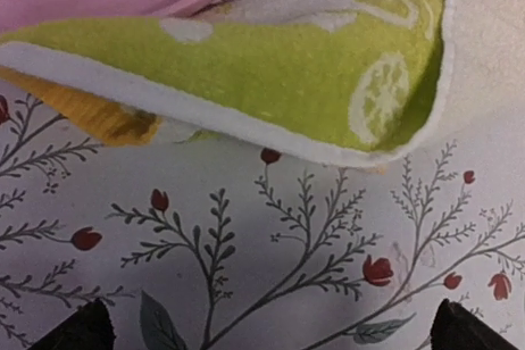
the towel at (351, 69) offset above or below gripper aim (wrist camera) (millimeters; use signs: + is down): -55
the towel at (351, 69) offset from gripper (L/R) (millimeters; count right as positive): 24
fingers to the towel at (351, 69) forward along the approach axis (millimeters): 49
